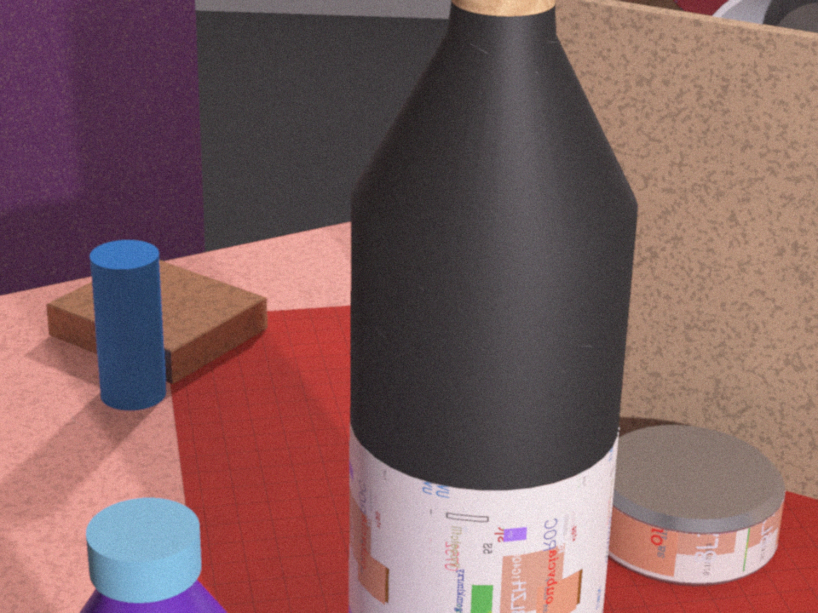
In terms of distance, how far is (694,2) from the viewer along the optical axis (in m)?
0.87

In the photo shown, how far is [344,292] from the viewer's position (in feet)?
3.19

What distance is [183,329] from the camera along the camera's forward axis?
0.89 meters

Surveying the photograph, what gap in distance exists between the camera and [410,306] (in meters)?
0.49

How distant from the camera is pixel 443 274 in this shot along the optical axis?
1.578 feet

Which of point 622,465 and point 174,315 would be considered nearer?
point 622,465

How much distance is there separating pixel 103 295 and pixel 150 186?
127.5 centimetres

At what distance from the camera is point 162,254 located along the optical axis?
6.981 ft

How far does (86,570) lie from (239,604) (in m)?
0.07

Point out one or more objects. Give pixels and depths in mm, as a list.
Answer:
- cylinder [129, 324]: 828 mm

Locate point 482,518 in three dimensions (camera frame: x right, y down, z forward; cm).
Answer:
(2.3, 6.5, 51.6)

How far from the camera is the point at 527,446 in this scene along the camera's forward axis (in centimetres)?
50.5

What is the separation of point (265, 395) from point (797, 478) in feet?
0.89

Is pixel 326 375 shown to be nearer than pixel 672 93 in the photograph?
No

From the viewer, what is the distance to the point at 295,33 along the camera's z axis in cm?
405.4

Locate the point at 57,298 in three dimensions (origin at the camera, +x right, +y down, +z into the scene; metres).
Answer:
(-0.201, -0.005, 0.960)

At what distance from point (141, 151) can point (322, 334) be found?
1.18m

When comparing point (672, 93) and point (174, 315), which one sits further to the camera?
point (174, 315)
